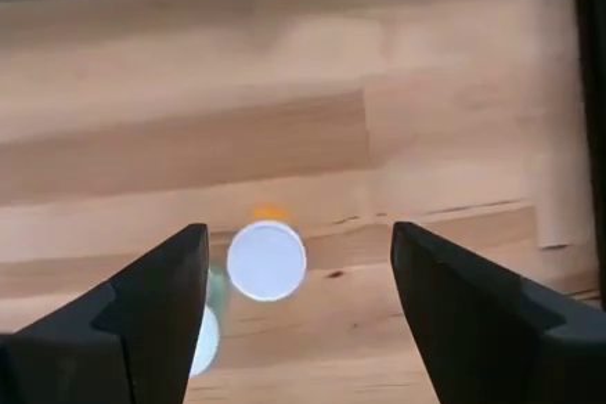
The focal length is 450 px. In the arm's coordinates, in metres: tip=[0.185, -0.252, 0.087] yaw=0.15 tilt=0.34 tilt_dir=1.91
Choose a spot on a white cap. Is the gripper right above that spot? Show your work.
White cap: at (264, 255)
Going straight down, the gripper lands at: (300, 197)
Gap right in the picture ≈ -0.012 m
Gap up in the picture ≈ -0.013 m
Picture right, in the arm's axes = (cos(yaw), sin(yaw)) = (cos(0.15), sin(0.15)) = (0.989, 0.149)
Picture up, in the arm's axes = (-sin(yaw), cos(yaw)) = (-0.149, 0.989)
Move = gap right · picture right + gap up · picture up = -0.012 · (0.989, 0.149) + (-0.013) · (-0.149, 0.989) = (-0.010, -0.015) m
New position = tip + move = (0.185, -0.252) + (-0.010, -0.015) = (0.175, -0.267) m
Distance to move = √((-0.010)² + (-0.015)²) = 0.018 m
Lined up (within 0.02 m)? 0.018 < 0.02, so yes
